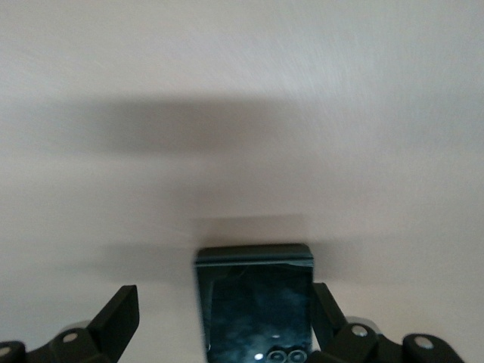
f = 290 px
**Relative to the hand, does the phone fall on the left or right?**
Right

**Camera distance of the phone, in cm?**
17.6 cm

